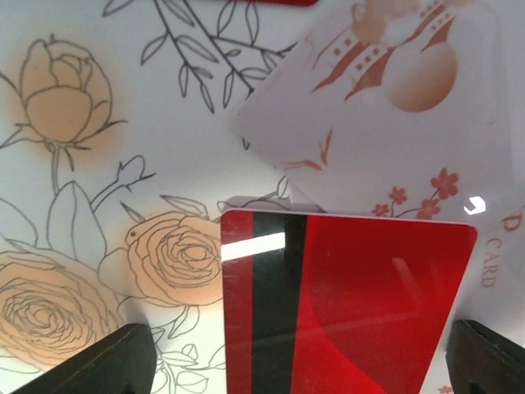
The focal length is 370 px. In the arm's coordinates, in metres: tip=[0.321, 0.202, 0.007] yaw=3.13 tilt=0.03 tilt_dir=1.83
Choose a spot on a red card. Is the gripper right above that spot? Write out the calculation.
Red card: pixel (340, 296)
Where the gripper would land: (304, 343)
Offset right in the image ≈ 0.009 m
Offset up in the image ≈ 0.015 m
Image right, in the arm's axes = (cos(yaw), sin(yaw)) = (cos(3.13), sin(3.13)) = (-1.000, 0.012)
Image up, in the arm's axes = (-sin(yaw), cos(yaw)) = (-0.012, -1.000)
Move = offset right × image right + offset up × image up = 0.009 × (-1.000, 0.012) + 0.015 × (-0.012, -1.000) = (-0.009, -0.015) m
Target = tip + move = (0.321, 0.202) + (-0.009, -0.015) = (0.312, 0.187) m
Length of the move = √((-0.009)² + (-0.015)²) = 0.017 m
Lined up (within 0.02 m)? 0.017 < 0.02, so yes
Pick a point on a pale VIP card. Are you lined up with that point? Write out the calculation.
Pale VIP card: pixel (378, 114)
Where the gripper would land: (304, 343)
Offset right in the image ≈ 0.014 m
Offset up in the image ≈ 0.058 m
Image right, in the arm's axes = (cos(yaw), sin(yaw)) = (cos(3.13), sin(3.13)) = (-1.000, 0.012)
Image up, in the arm's axes = (-sin(yaw), cos(yaw)) = (-0.012, -1.000)
Move = offset right × image right + offset up × image up = 0.014 × (-1.000, 0.012) + 0.058 × (-0.012, -1.000) = (-0.015, -0.058) m
Target = tip + move = (0.321, 0.202) + (-0.015, -0.058) = (0.306, 0.144) m
Length of the move = √((-0.015)² + (-0.058)²) = 0.060 m
Lined up (within 0.02 m)? 0.060 ≥ 0.02, so no
